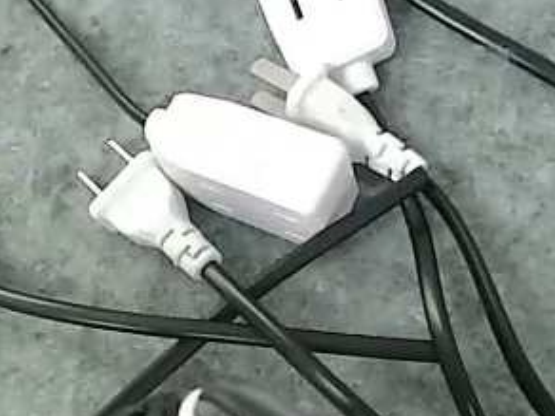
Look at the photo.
(1) Depth of pixel (19, 232) from the viewer? Measure in centimeters.
Solution: about 24.6 centimeters
(2) Could you work out the distance between pixel (535, 242) and the white adapter seen at (246, 166)? Measure in centimeters.
Solution: about 7.5 centimeters
(3) Estimate how far from the lens the loose two-prong plug seen at (145, 204) is. Measure in centimeters.
Solution: about 22.8 centimeters
(4) Estimate the distance between the camera and pixel (337, 99). Measure in centimeters.
Solution: about 22.4 centimeters
(5) nearer the camera? pixel (137, 94) or pixel (535, 242)
Solution: pixel (535, 242)
